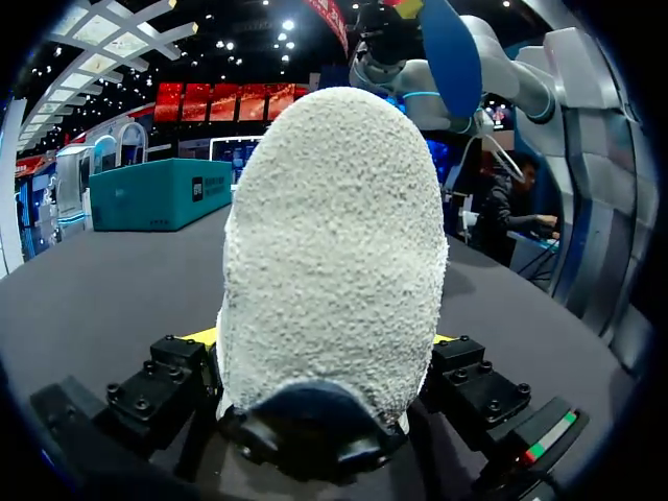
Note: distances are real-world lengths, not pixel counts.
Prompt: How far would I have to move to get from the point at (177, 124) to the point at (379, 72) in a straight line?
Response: 5.496 m

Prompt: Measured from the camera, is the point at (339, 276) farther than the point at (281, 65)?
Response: no

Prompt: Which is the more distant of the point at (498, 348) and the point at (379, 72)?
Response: the point at (379, 72)

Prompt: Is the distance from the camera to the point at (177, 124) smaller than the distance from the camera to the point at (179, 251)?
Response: no

